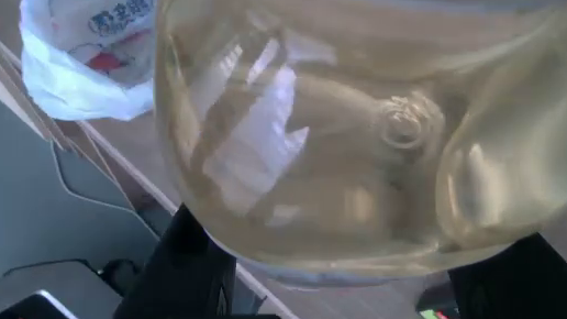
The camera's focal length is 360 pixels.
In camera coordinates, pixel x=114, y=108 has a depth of 46.9 cm.
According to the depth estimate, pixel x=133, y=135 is 50.9 cm from the camera.
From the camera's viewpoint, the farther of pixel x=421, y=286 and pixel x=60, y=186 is pixel x=60, y=186.
